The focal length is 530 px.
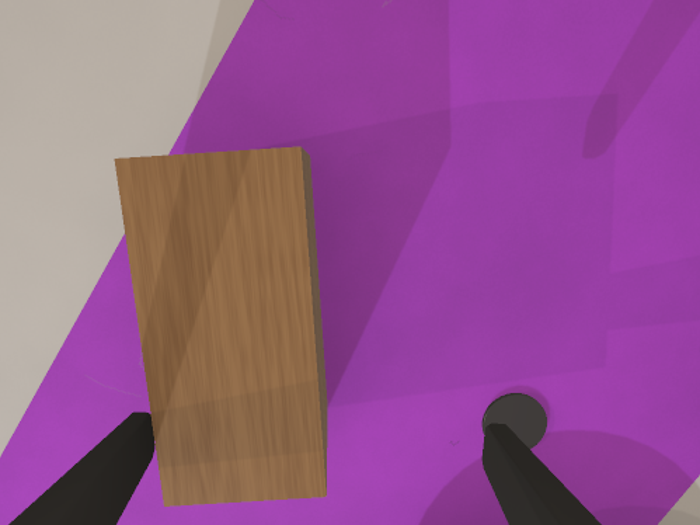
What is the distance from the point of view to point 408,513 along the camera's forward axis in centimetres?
20.0

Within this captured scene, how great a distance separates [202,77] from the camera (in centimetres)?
17.3

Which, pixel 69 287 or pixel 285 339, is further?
pixel 69 287

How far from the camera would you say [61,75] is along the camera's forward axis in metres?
0.171

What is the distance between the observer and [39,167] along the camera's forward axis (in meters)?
0.176

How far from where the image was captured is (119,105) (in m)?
0.173

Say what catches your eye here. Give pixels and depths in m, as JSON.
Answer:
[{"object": "coin", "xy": [518, 417], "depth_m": 0.193}, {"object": "block", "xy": [229, 322], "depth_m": 0.129}]

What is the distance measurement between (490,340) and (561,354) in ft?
0.088

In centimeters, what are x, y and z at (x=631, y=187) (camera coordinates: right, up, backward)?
(9.5, 2.5, -18.3)

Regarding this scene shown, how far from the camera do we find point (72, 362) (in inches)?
7.33

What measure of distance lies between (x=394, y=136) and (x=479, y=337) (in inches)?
3.00

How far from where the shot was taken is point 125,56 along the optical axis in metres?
0.171

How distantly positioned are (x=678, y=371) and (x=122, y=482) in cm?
18.8

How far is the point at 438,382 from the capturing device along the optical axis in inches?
7.56

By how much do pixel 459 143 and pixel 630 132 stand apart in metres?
0.057

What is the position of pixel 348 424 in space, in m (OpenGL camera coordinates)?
(0.000, -0.060, -0.193)
